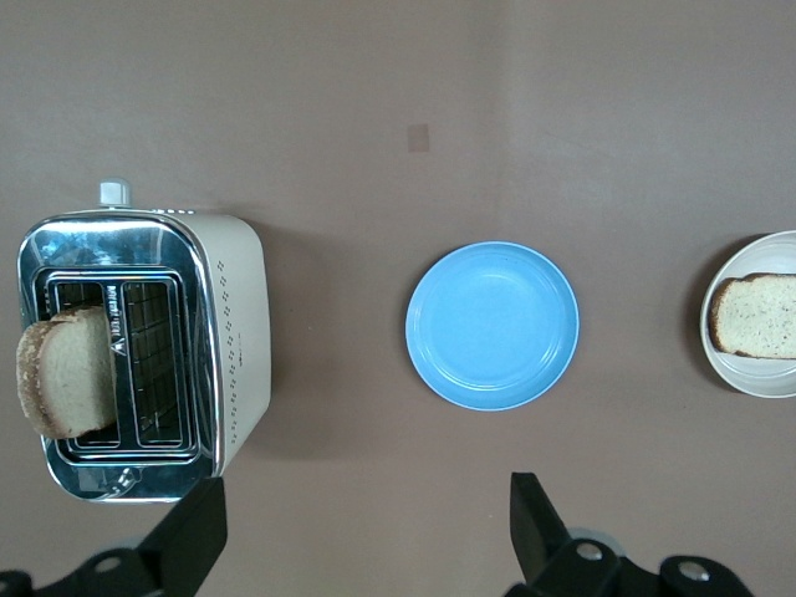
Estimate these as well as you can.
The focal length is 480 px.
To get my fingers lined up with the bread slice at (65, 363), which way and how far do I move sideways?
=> Left 24.7 cm
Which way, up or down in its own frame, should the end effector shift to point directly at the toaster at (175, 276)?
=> Up
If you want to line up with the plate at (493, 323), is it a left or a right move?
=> Right
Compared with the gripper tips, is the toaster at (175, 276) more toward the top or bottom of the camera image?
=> Top
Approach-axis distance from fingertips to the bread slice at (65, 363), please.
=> 20.0 cm
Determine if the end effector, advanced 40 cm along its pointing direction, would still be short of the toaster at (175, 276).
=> Nope
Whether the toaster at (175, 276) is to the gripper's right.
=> Nope
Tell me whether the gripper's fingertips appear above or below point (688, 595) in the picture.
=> Above
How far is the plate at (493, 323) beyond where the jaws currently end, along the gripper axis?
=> 40.2 cm
